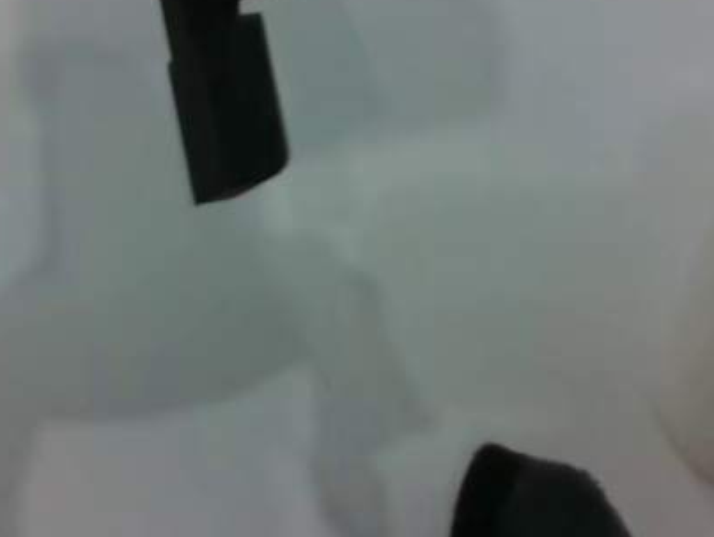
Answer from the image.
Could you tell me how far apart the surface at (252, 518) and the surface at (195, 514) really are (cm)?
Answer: 1.2cm
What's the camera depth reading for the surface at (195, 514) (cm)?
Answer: 22.3cm
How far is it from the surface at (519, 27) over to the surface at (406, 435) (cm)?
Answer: 13.9cm
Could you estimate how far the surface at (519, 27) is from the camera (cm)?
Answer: 31.8cm
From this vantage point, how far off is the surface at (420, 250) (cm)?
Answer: 26.8cm
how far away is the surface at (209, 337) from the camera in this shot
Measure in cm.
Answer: 24.6cm
